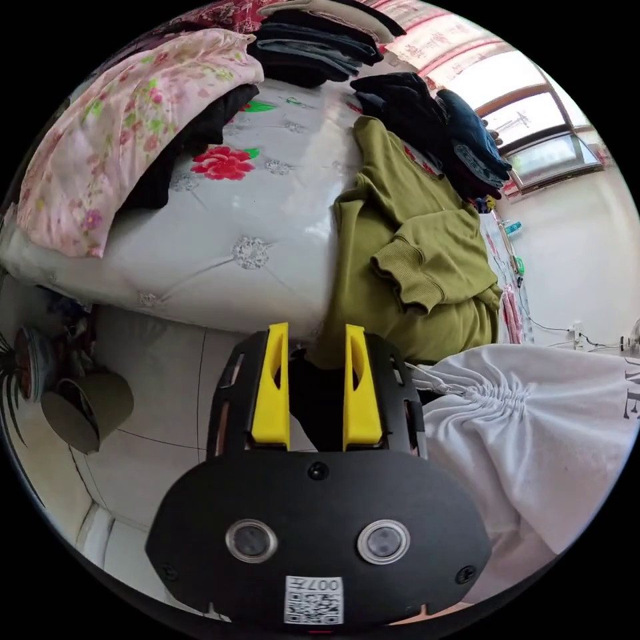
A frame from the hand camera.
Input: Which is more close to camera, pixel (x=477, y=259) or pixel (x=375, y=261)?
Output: pixel (x=375, y=261)
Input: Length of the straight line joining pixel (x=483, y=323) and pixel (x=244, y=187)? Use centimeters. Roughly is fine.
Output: 62
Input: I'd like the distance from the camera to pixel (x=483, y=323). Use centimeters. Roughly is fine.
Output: 41
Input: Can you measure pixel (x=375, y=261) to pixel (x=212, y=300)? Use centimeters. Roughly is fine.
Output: 21
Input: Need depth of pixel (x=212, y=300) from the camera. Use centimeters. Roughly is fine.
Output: 18
